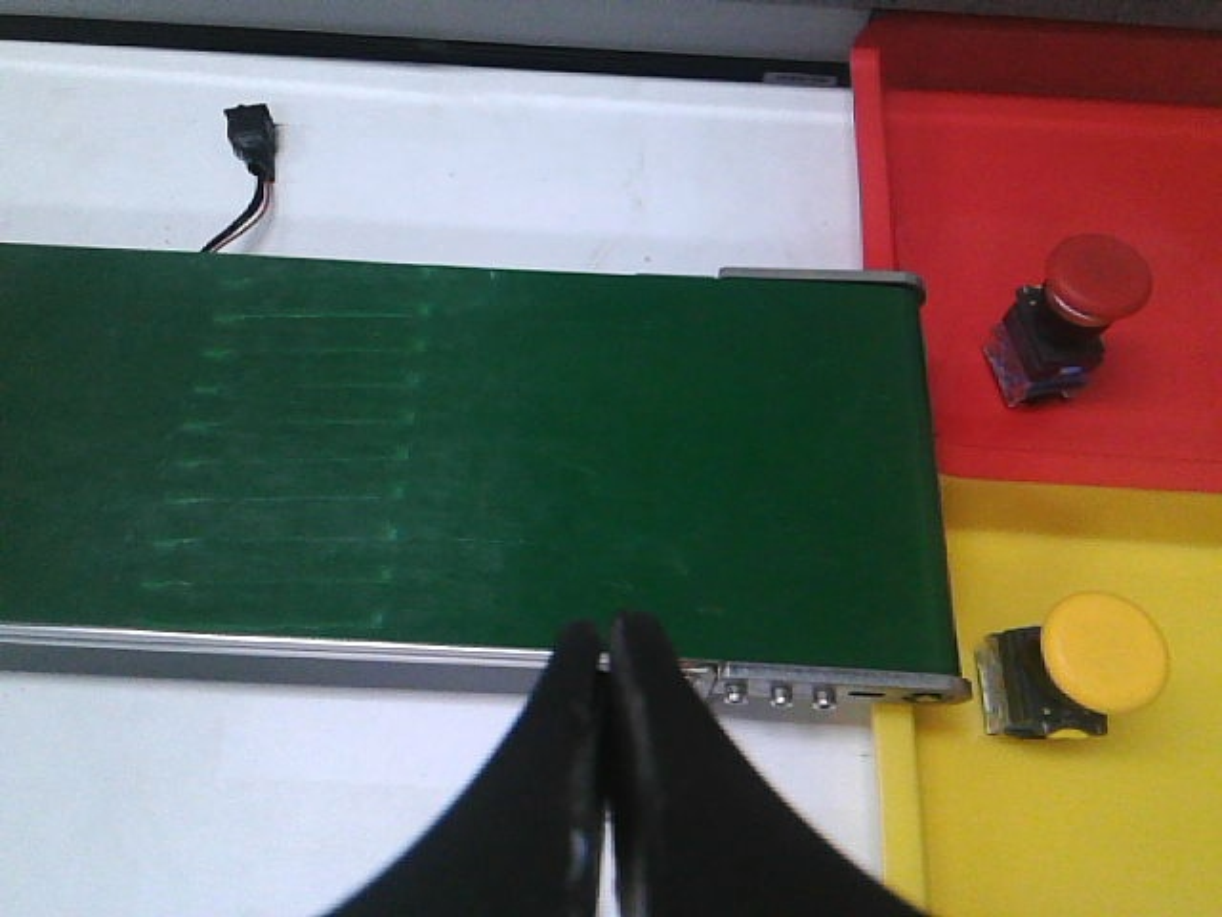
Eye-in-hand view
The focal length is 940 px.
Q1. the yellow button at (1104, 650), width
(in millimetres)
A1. About 38 millimetres.

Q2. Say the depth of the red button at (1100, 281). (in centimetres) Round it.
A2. Roughly 35 centimetres from the viewpoint.

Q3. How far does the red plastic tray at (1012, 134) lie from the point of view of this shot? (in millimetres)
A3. 487 millimetres from the camera.

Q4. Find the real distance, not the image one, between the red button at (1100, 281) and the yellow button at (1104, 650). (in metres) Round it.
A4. Roughly 0.14 metres.

